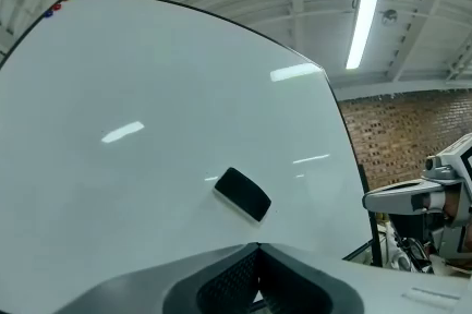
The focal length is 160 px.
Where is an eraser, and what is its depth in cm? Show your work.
Position in the image: (243, 194)
Opposite edges: (219, 176), (267, 213)
Size in pixels = √((267 - 219)² + (213 - 176)²) = 61 px
Physical size ≈ 12.5 cm
Distance = focal length · physical size / size in pixels = 160 · 12.5 / 61 = 32.8 cm
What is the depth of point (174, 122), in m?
0.313
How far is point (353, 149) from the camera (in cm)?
71.9
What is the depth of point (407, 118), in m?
2.406
